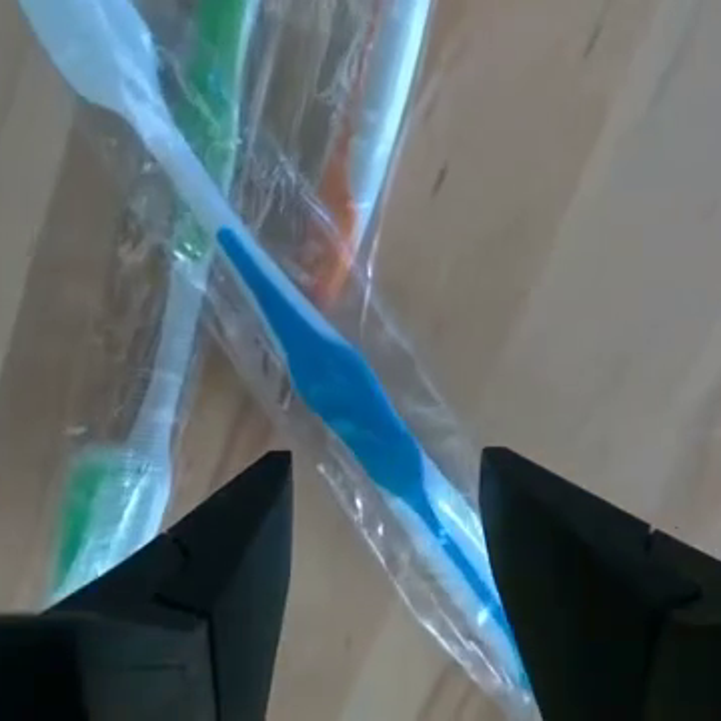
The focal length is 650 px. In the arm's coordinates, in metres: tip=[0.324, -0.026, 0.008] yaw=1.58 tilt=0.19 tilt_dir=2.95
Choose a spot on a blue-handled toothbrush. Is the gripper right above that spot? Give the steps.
Blue-handled toothbrush: at (333, 381)
Where the gripper would land: (389, 449)
Gap right in the picture ≈ -0.010 m
Gap up in the picture ≈ 0.013 m
Picture right, in the arm's axes = (cos(yaw), sin(yaw)) = (cos(1.58), sin(1.58)) = (-0.009, 1.000)
Picture up, in the arm's axes = (-sin(yaw), cos(yaw)) = (-1.000, -0.009)
Move = gap right · picture right + gap up · picture up = -0.010 · (-0.009, 1.000) + 0.013 · (-1.000, -0.009) = (-0.013, -0.010) m
Goal = tip + move = (0.324, -0.026) + (-0.013, -0.010) = (0.311, -0.036) m
Length of the move = √((-0.013)² + (-0.010)²) = 0.016 m
Lined up (within 0.02 m)? 0.016 < 0.02, so yes
